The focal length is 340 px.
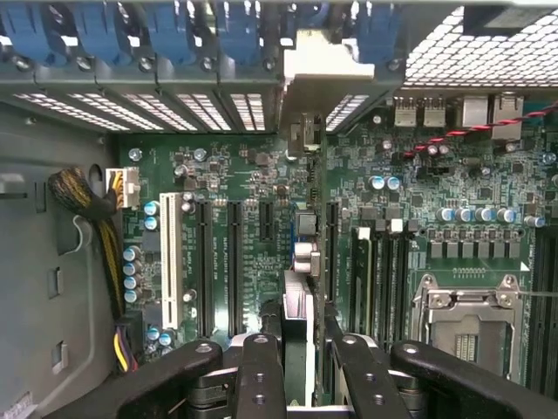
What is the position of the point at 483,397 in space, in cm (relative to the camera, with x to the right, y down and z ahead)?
(4.9, 4.4, 8.1)

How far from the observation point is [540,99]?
0.20m

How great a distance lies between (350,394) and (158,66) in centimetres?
11.0

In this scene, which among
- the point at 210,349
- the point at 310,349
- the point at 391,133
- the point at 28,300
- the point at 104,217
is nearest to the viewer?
the point at 210,349

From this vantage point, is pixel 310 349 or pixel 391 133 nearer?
pixel 310 349

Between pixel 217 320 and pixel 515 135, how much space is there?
0.21 metres

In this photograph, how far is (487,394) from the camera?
0.264 feet

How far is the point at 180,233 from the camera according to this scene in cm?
22.0

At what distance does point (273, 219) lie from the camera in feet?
0.73

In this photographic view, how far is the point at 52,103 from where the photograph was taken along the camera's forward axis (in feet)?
0.46

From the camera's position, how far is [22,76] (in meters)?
0.11

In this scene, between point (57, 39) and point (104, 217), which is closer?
point (57, 39)

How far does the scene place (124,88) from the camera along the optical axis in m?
0.12

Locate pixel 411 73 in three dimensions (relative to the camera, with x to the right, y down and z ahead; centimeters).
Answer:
(6.5, -6.8, 16.5)

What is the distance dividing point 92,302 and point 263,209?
11.5cm

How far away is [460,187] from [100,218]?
0.22 m

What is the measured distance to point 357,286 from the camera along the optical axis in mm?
225

